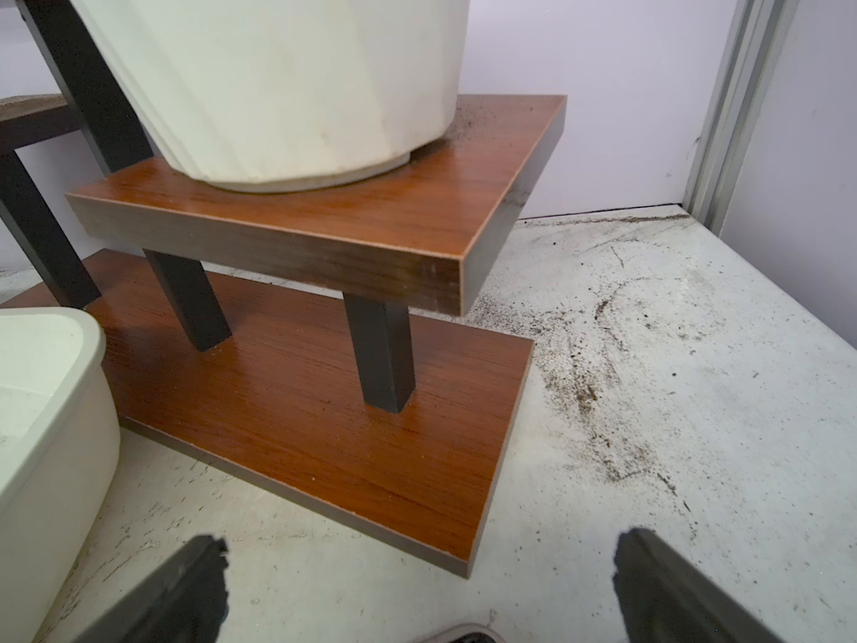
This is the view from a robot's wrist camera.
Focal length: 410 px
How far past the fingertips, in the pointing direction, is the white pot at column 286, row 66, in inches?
Approx. 2.1 in.
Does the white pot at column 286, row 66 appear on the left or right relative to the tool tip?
Left.
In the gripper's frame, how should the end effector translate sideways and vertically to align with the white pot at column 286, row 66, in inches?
1.3 in to the left, 3.7 in up.
